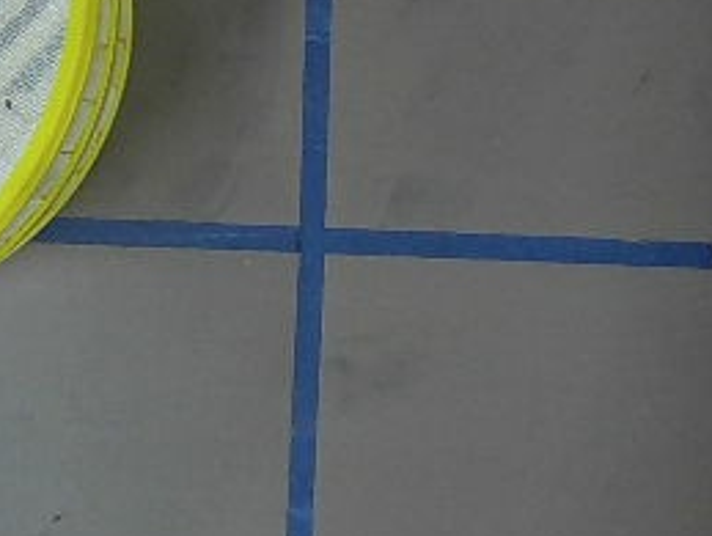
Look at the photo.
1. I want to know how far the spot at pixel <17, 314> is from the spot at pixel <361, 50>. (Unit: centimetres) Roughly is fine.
16cm
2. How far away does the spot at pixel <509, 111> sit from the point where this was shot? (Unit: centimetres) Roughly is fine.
48cm
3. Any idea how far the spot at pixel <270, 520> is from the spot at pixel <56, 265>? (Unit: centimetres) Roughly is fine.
13cm
